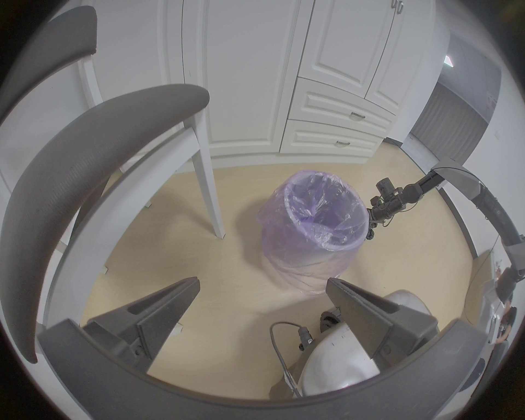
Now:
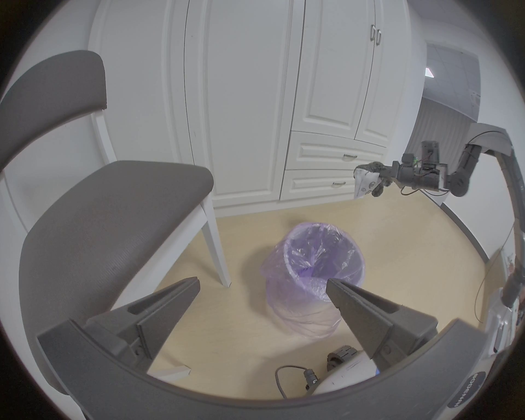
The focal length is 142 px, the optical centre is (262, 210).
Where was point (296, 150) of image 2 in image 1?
[302, 99]
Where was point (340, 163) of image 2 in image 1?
[346, 121]
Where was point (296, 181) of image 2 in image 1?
[299, 133]
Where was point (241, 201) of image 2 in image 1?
[238, 151]
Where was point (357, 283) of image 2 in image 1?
[360, 237]
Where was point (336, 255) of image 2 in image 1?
[338, 208]
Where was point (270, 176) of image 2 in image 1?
[271, 124]
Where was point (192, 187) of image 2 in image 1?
[184, 97]
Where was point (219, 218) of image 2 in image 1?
[214, 169]
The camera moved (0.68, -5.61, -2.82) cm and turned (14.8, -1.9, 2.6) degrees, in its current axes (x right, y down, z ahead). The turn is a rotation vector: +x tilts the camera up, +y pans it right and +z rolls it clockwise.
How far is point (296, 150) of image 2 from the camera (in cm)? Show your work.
Same point in image 1: (302, 99)
Lens distortion: too large to triangulate
Depth: about 60.8 cm
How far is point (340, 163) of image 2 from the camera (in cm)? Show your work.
Same point in image 1: (346, 121)
Lens distortion: too large to triangulate
Depth: about 71.9 cm
